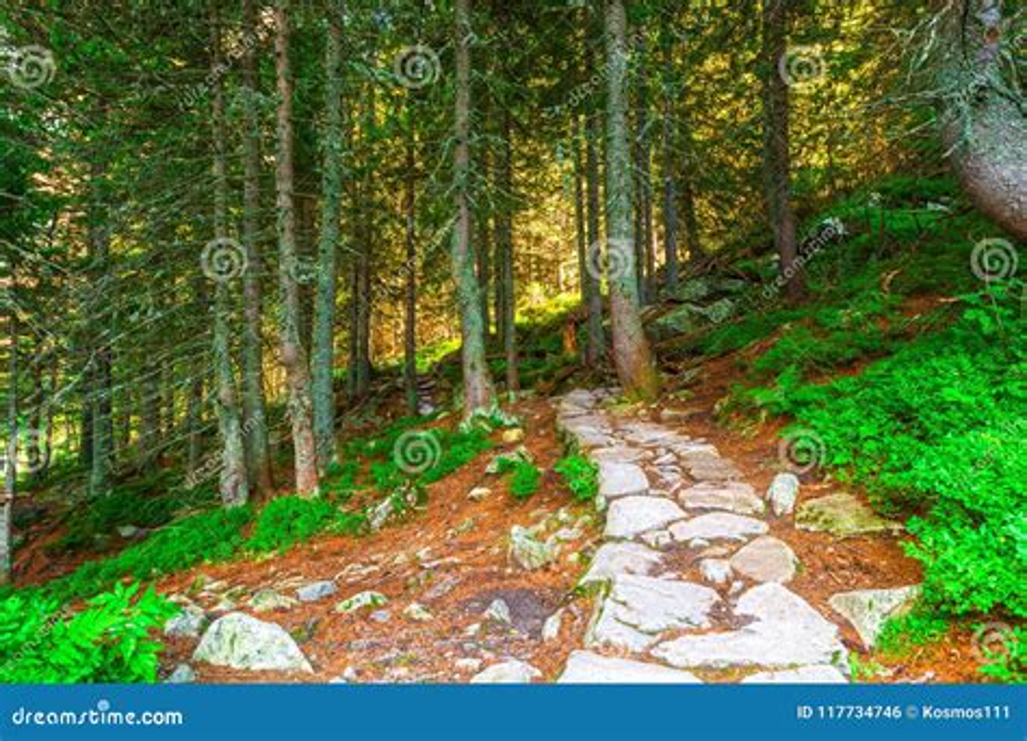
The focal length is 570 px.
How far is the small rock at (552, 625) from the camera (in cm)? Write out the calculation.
Opposite edges: (558, 609), (549, 641)
True size ≈ 21.1 cm
Apparent size = √((558 − 549)² + (641 − 609)²) = 33 px
Distance = focal length × true size / apparent size = 570 × 21.1 / 33 = 364.5 cm
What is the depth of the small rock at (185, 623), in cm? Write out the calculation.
Opposite edges: (166, 621), (206, 621)
True size ≈ 30.4 cm
Apparent size = 206 − 166 = 40 px
Distance = focal length × true size / apparent size = 570 × 30.4 / 40 = 433.2 cm
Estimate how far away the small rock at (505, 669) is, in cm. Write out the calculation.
Opposite edges: (473, 676), (541, 676)
True size ≈ 37.5 cm
Apparent size = 541 − 473 = 68 px
Distance = focal length × true size / apparent size = 570 × 37.5 / 68 = 314.3 cm
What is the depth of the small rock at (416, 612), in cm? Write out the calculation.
Opposite edges: (404, 607), (433, 618)
True size ≈ 22.7 cm
Apparent size = √((433 − 404)² + (618 − 607)²) = 31 px
Distance = focal length × true size / apparent size = 570 × 22.7 / 31 = 417.4 cm
